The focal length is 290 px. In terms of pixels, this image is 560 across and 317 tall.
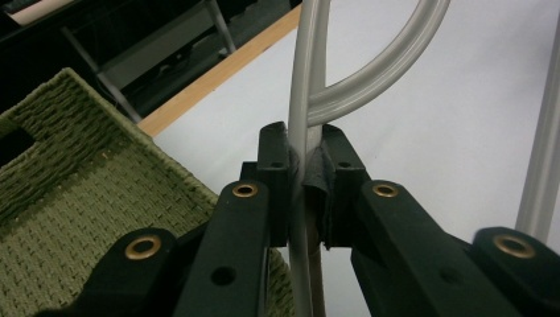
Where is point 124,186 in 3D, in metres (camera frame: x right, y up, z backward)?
(-0.193, -0.035, -0.355)

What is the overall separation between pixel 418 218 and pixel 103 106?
281 mm

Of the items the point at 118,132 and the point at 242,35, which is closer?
the point at 118,132

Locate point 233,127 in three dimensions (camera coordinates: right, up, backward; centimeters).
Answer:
(-6.3, 4.2, -38.5)

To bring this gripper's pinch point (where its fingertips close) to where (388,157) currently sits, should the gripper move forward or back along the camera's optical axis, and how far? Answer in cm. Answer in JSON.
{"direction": "forward", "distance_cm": 17.8}

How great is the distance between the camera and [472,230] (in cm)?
22.1

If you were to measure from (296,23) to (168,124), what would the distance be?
12.80 inches

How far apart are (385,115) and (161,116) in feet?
1.146

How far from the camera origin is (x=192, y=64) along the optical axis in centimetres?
198.1

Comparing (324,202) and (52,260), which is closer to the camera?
(324,202)

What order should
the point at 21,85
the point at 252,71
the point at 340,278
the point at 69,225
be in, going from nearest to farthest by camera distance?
the point at 340,278, the point at 69,225, the point at 252,71, the point at 21,85

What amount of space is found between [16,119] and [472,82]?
53.3 cm

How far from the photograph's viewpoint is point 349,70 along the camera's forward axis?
15.73 inches

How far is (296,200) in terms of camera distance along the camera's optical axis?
95 mm

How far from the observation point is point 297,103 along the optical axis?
98mm

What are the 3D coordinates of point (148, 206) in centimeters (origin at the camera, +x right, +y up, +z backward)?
(-14.8, -5.4, -32.2)

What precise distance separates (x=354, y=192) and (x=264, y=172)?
2.7 centimetres

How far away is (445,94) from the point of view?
0.323m

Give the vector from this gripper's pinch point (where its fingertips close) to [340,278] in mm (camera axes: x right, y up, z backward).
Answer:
(42, -98, -116)

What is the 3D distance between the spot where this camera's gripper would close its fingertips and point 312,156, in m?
0.010

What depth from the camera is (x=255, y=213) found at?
0.069m

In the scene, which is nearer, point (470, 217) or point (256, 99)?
point (470, 217)

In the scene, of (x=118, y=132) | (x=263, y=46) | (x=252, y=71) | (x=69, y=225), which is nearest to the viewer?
(x=69, y=225)

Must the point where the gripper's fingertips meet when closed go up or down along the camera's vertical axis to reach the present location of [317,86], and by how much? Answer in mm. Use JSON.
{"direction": "up", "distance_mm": 21}

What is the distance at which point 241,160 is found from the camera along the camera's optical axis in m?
0.339

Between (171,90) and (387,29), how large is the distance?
1.641m

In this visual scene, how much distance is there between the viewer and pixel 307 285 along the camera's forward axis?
0.316 feet
